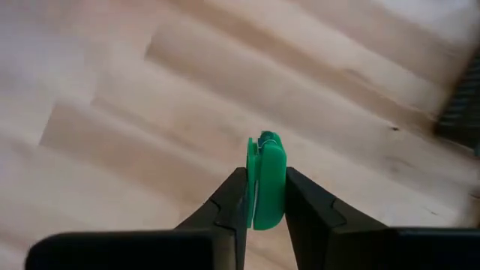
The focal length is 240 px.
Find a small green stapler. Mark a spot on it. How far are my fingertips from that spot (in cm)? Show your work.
Where the fingertips would meet: at (266, 177), depth ≈ 10.9 cm
Small green stapler: at (267, 180), depth ≈ 9.1 cm
Ahead = object depth - fingertip depth = 9.1 - 10.9 = -1.8 cm
Right of the fingertips ≈ -0.1 cm
Down from the fingertips ≈ -0.2 cm
Total distance = sqrt(ahead^2 + right^2 + down^2) = sqrt((-1.8)^2 + (-0.1)^2 + (-0.2)^2) = 1.8 cm
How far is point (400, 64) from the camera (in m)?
0.19
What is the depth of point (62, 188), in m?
0.18
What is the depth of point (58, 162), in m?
0.18
